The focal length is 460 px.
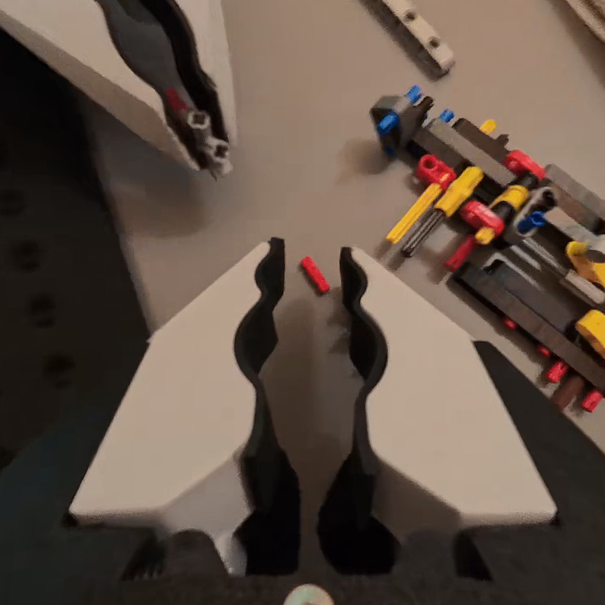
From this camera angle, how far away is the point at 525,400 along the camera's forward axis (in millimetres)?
80

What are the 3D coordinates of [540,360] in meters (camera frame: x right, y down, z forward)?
(0.093, 0.022, 0.174)

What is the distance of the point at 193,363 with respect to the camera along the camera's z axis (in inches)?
3.55

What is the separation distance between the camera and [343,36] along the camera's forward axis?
201 millimetres

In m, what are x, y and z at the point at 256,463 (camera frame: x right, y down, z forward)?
(-0.007, 0.025, 0.072)

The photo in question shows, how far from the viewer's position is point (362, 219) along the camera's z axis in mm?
185

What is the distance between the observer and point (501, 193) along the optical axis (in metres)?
0.167

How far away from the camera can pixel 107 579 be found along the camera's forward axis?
5.7 cm

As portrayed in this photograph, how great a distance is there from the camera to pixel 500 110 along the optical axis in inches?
7.66

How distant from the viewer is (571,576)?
0.182ft

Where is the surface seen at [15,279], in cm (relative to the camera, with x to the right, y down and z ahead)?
(-9.7, -0.8, 15.9)

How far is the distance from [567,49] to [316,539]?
231 mm

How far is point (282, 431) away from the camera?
16.9 centimetres
